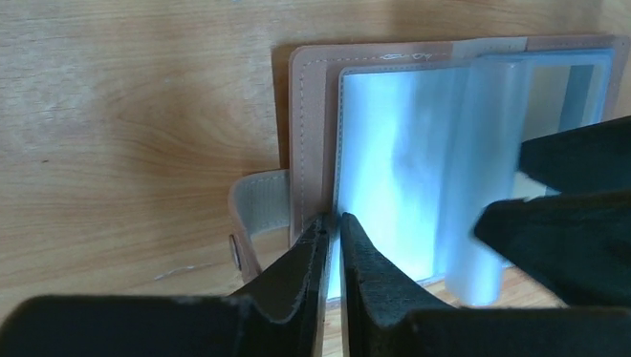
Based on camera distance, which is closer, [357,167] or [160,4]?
[160,4]

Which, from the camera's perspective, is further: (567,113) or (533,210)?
(567,113)

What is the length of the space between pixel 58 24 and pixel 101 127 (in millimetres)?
28

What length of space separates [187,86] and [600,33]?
177 millimetres

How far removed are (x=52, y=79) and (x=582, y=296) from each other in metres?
0.154

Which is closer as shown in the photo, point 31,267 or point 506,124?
point 31,267

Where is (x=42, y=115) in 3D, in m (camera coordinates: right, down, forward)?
(-0.072, -0.017, 0.113)

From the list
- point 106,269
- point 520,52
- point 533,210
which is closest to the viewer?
point 533,210

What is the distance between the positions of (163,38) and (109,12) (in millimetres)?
14

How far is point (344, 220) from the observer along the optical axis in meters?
0.138

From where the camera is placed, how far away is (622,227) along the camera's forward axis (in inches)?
3.82

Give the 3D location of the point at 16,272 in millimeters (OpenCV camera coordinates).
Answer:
(-86, 27, 124)

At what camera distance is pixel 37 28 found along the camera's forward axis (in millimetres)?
106

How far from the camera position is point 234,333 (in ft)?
0.107

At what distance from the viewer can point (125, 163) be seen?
4.89 inches

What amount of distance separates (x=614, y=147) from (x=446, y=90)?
2.50 inches

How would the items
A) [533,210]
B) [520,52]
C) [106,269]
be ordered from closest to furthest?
[533,210] → [106,269] → [520,52]

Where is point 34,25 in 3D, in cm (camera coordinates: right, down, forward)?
(-7.0, -3.8, 10.5)

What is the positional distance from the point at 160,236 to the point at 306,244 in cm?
5.4

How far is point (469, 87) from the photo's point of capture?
0.153 meters

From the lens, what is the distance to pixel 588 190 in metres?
0.152

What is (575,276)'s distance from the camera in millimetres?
110

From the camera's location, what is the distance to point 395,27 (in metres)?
0.140
